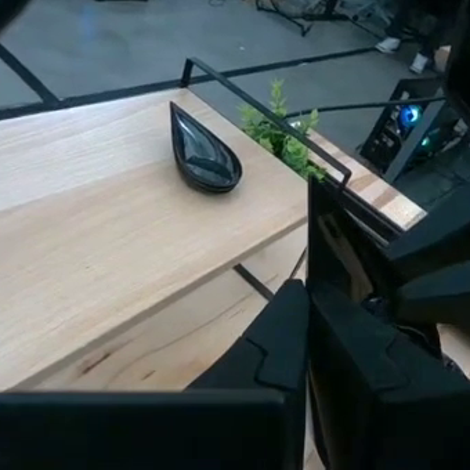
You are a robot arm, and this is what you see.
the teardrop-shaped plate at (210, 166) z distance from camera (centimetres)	35
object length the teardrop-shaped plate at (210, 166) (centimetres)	7
